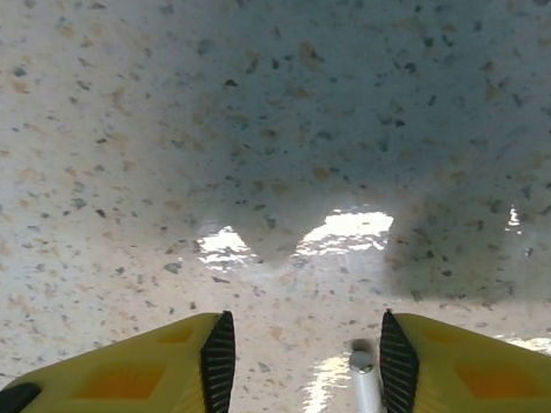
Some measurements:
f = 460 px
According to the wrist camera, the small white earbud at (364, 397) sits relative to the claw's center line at three centimetres down.
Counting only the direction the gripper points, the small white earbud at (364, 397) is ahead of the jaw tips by one centimetre.
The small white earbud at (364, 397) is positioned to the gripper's right.
